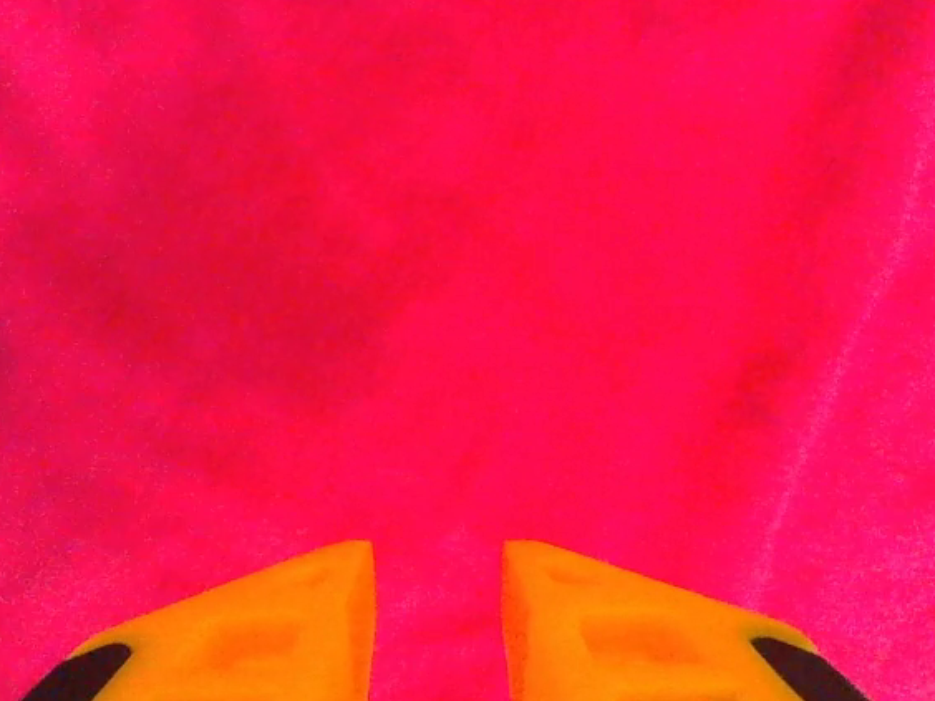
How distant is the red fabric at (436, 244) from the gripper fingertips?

2.0 in.

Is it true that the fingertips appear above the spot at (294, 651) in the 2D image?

Yes.

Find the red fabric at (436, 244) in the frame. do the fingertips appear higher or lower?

Lower.

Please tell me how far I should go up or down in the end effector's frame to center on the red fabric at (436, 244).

Up 1.5 in.

